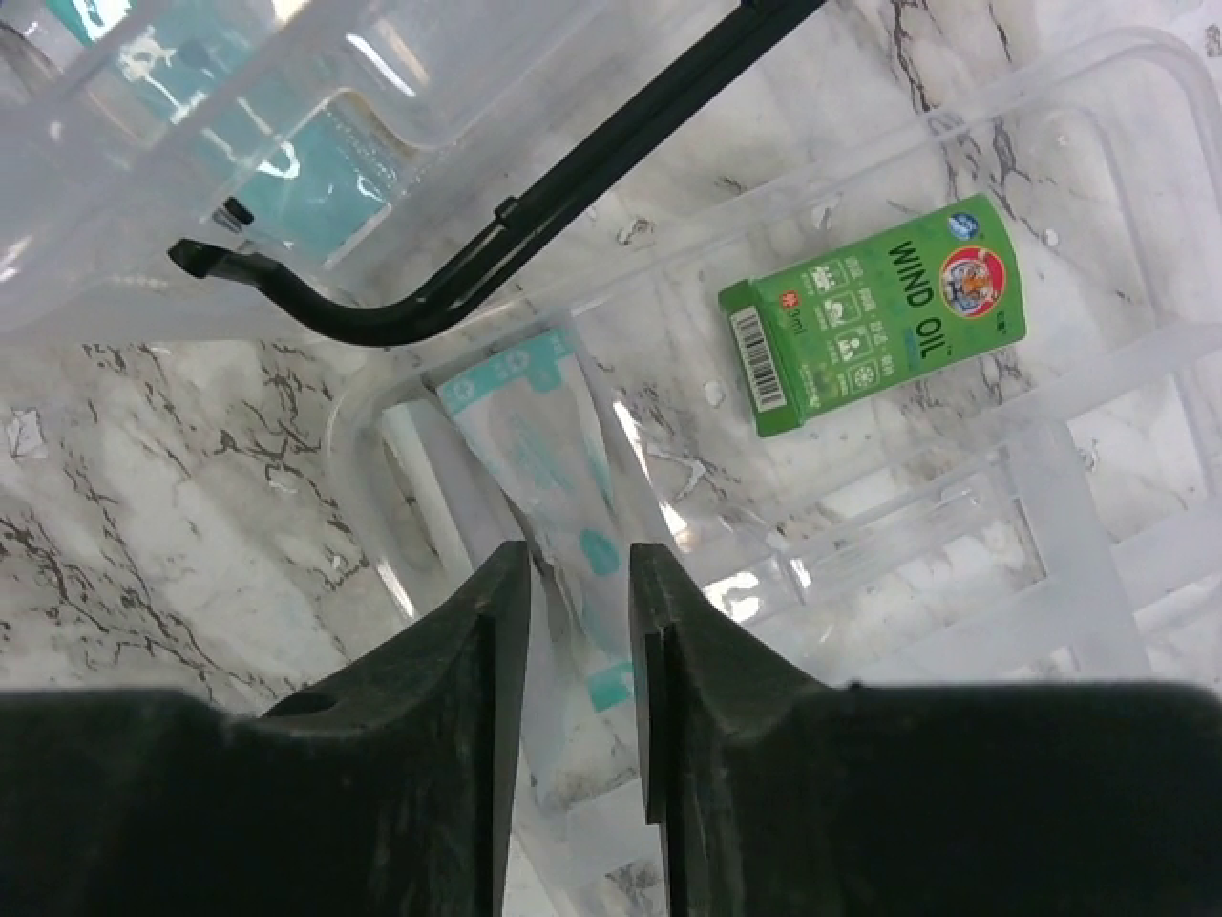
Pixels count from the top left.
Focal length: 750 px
Test: the green WIND OIL box at (869,316) width greater than 5 cm?

no

How big is the green WIND OIL box at (869,316) along its longest side, in cm? No need to be exact.

6 cm

Ranking the black handle at (541,209) and the green WIND OIL box at (869,316) by distance from the camera, which comes out farther?

the green WIND OIL box

